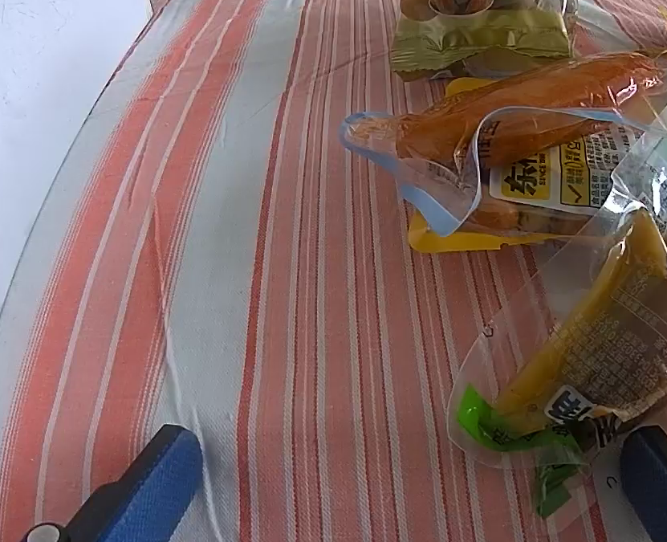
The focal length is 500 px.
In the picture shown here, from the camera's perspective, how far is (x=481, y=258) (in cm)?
14.1

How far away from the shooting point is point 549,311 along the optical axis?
127mm

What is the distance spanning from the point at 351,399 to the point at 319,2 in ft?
0.839

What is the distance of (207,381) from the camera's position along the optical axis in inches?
5.04

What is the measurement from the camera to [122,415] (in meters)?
0.124

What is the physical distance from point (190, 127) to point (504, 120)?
0.140 m

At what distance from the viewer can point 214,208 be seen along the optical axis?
17.0 centimetres

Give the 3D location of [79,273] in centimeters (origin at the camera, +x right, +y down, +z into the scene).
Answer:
(-9.0, 0.0, 16.0)

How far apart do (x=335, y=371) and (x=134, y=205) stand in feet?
0.346

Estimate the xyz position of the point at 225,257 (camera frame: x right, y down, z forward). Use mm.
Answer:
(-34, -4, 155)

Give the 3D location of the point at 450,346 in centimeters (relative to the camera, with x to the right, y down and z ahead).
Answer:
(3.0, 2.0, 12.5)

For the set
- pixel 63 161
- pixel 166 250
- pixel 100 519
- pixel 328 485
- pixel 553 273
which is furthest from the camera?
pixel 63 161

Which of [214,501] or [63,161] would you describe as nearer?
[214,501]

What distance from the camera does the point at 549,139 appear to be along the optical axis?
11.4 cm

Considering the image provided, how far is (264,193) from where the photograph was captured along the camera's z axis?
17.0 cm

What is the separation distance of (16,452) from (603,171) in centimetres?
18.4

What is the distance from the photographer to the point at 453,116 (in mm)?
124

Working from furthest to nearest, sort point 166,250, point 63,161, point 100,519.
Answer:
point 63,161, point 166,250, point 100,519

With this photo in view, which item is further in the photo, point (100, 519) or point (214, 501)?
point (214, 501)

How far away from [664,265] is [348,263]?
0.087 m

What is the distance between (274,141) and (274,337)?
0.088 m

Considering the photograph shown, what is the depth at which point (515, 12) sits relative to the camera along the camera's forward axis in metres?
0.158

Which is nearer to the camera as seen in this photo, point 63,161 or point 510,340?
point 510,340
